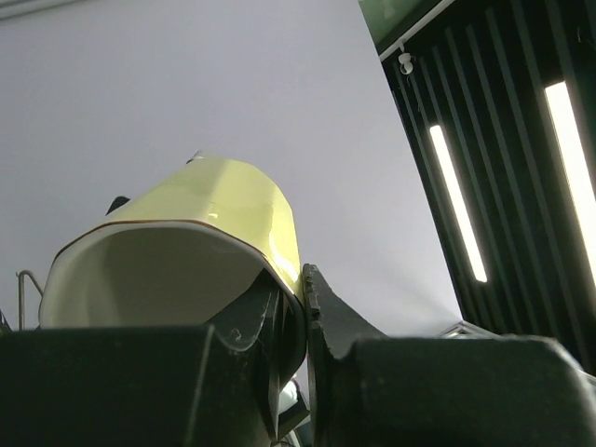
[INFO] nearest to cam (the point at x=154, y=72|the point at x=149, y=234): the point at x=149, y=234
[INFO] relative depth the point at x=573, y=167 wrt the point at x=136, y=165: 127.6 cm
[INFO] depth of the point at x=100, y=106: 75.0 cm
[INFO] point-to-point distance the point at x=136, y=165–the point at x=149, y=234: 70.8 cm
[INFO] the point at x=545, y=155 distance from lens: 229.4 cm
